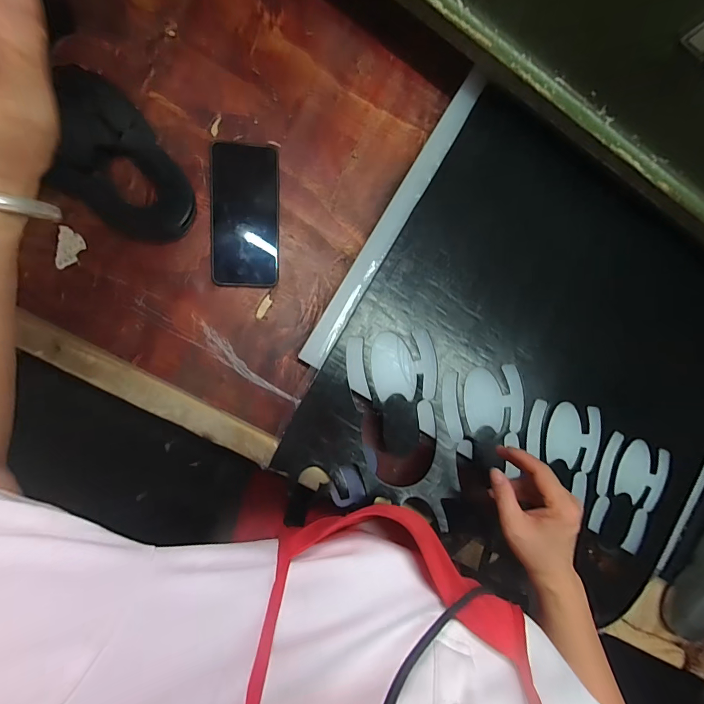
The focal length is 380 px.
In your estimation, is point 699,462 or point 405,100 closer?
point 405,100

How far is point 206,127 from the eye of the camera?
0.431 metres

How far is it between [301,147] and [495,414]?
0.407 m

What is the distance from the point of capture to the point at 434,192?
45.3 cm

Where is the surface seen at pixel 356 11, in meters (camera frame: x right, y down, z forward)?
(0.006, -0.453, 0.504)

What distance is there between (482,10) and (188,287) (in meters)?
0.417

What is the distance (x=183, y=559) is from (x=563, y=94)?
21.70 inches

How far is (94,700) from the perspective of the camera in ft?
0.522

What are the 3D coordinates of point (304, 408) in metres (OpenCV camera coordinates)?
(-0.055, 0.065, 0.441)

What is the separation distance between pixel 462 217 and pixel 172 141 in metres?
0.349

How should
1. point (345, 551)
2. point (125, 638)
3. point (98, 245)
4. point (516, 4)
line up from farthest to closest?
point (98, 245) → point (516, 4) → point (345, 551) → point (125, 638)

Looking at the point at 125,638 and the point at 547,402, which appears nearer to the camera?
the point at 125,638

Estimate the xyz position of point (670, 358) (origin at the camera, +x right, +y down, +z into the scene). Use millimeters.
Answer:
(480, 10, 570)

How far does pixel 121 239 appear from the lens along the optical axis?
0.423 metres

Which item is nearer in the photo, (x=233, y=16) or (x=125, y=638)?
(x=125, y=638)

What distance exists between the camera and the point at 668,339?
1.849 feet

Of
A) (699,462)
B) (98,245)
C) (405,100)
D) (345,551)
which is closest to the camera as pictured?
(345,551)

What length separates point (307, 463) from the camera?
0.443 meters

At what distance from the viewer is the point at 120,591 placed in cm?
20.4

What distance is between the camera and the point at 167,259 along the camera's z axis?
430 millimetres

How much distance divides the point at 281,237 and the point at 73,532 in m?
0.346

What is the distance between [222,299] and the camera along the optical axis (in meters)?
0.444

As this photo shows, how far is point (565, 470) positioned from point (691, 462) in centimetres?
19.6
